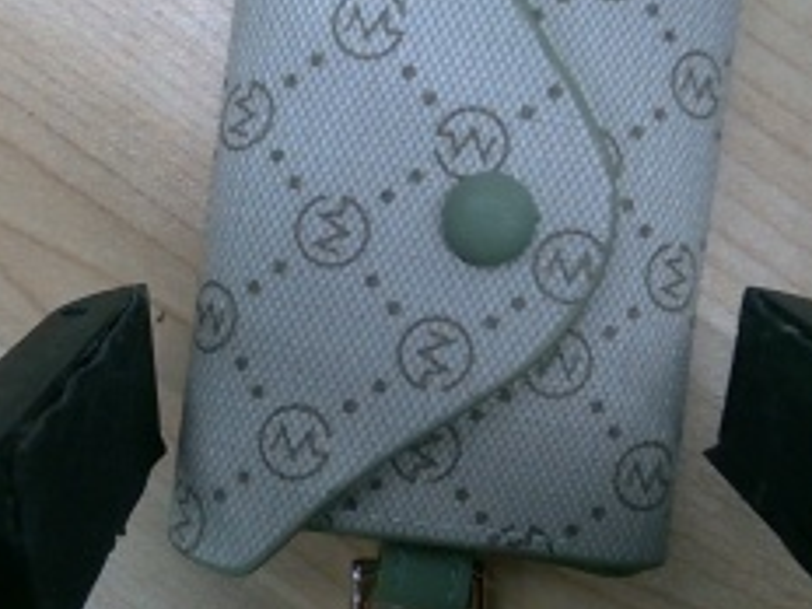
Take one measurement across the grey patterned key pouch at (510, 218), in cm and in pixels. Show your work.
Real size: about 6.0 cm
Edge pixels: (216, 179), (702, 244)
Size in pixels = sqrt((702 - 216)^2 + (244 - 179)^2) = 490 px
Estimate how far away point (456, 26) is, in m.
0.085
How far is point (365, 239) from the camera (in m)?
0.086
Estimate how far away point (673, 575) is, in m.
0.111
